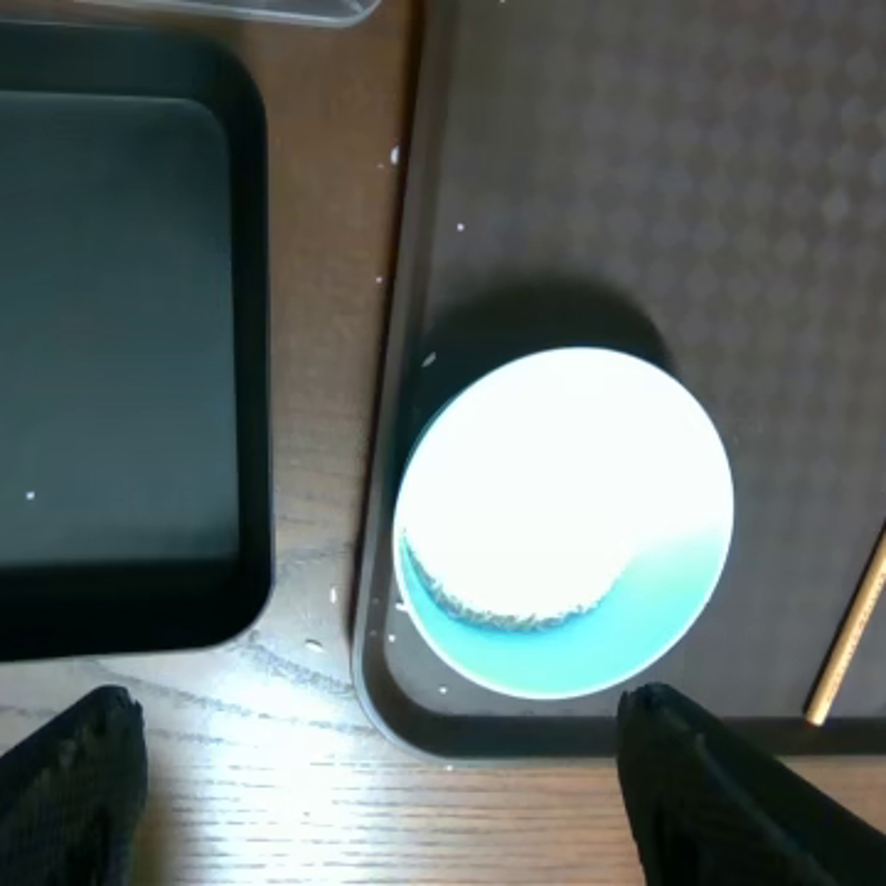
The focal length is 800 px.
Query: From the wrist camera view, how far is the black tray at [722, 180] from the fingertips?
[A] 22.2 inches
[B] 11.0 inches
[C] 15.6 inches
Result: [B] 11.0 inches
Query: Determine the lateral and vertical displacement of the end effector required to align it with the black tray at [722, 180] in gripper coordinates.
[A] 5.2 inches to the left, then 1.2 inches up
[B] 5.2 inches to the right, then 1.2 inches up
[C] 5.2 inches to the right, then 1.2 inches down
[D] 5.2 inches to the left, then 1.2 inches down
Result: [B] 5.2 inches to the right, then 1.2 inches up
